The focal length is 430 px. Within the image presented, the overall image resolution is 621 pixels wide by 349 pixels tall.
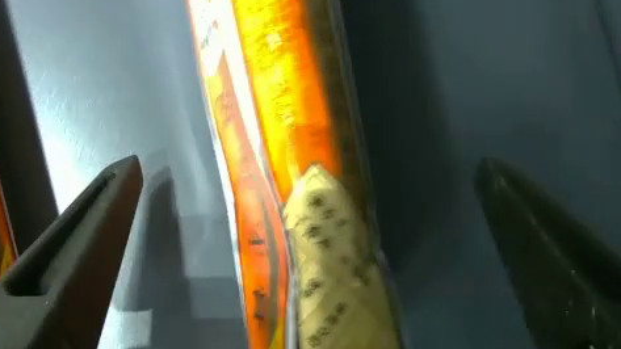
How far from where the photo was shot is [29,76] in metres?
0.144

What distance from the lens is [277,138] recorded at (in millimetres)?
109

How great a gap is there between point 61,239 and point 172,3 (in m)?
0.112

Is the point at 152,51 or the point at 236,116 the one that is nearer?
the point at 236,116

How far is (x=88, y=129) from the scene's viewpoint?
0.147 metres

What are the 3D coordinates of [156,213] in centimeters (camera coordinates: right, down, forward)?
(-5.4, 1.4, 14.8)

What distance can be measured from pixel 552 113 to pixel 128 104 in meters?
0.177

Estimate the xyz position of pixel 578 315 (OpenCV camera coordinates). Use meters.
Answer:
(0.049, 0.026, 0.084)

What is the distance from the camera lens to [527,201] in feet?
0.345

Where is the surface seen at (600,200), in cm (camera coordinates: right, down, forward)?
(12.5, 1.1, 20.1)

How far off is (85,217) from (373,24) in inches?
5.53

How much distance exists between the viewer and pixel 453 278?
0.179 m

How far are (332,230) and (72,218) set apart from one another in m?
0.059

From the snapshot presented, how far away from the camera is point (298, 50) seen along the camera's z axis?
111 millimetres

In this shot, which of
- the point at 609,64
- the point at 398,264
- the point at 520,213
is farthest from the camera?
the point at 609,64

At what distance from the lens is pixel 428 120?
188 millimetres

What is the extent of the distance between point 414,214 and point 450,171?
0.025 meters

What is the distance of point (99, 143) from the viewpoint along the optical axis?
14.7 centimetres

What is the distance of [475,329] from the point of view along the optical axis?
0.180 m

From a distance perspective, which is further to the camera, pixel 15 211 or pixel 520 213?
pixel 15 211

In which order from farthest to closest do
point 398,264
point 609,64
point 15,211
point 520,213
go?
point 609,64, point 398,264, point 15,211, point 520,213

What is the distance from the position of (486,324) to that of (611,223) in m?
0.074

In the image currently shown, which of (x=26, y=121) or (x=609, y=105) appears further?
(x=609, y=105)
